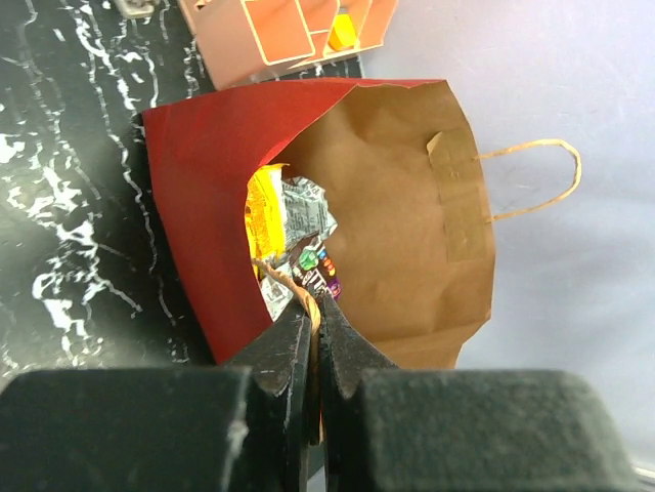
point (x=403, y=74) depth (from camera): 68cm
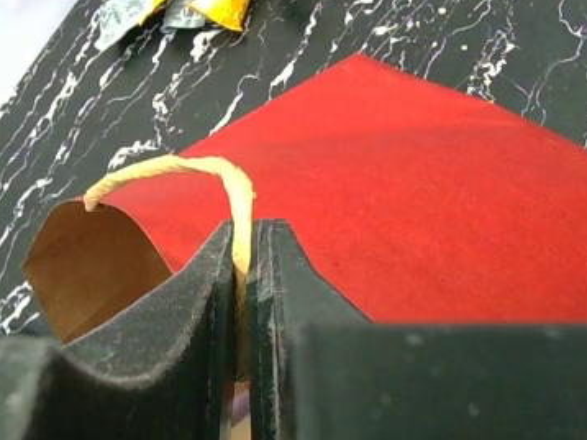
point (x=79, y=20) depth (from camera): 80cm
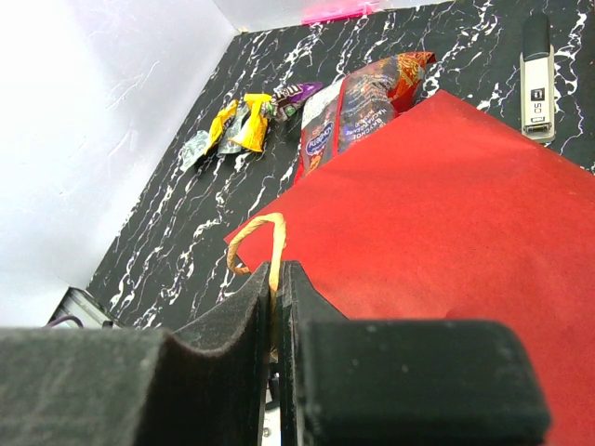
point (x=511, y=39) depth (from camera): 49cm
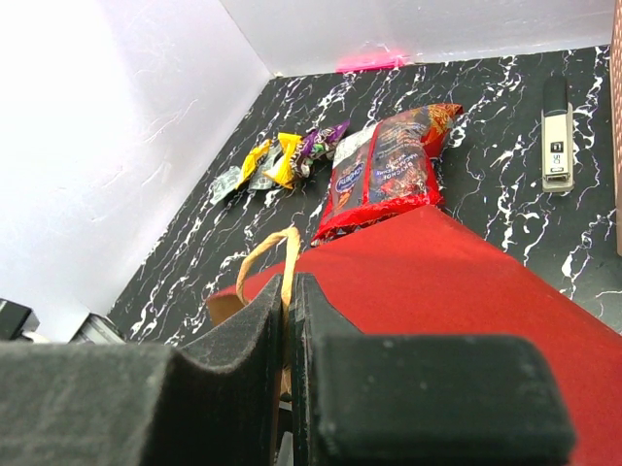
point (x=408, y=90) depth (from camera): 70cm
